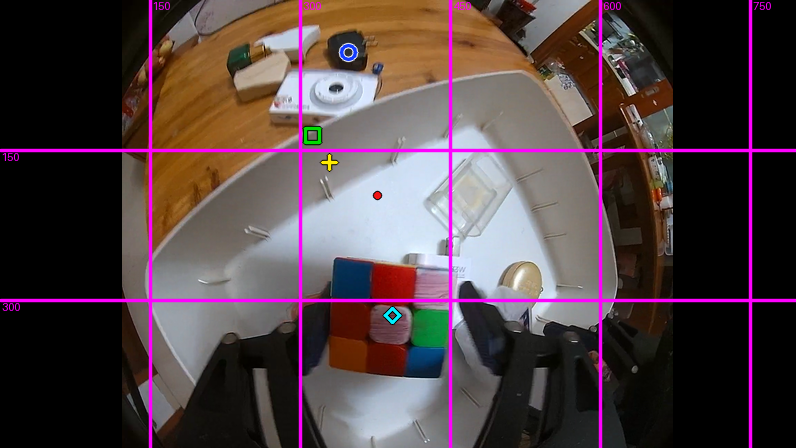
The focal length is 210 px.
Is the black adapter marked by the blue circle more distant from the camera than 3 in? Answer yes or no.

Yes

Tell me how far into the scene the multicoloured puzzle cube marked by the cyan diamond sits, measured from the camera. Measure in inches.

3.4 in

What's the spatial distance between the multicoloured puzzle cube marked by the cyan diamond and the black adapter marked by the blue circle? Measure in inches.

9.1 in

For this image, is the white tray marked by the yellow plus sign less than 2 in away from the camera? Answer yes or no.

No

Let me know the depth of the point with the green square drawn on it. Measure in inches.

3.3 in

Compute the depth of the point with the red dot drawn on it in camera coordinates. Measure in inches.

6.6 in

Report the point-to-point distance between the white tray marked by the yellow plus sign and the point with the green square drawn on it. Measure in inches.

1.3 in

